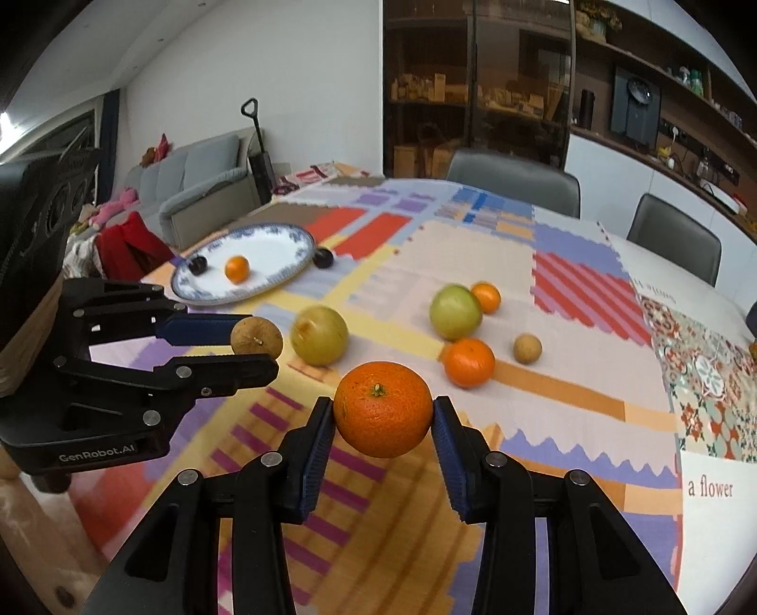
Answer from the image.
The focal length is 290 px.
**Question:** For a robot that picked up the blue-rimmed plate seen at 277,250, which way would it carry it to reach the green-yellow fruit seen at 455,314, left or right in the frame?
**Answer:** right

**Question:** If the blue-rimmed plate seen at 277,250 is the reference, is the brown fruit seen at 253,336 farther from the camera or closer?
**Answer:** closer

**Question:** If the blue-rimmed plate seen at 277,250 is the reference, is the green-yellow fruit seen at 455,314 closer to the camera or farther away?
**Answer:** closer

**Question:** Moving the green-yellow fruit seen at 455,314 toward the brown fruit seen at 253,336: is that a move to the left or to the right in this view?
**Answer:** left

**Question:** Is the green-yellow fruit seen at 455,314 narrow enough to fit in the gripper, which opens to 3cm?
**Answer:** no

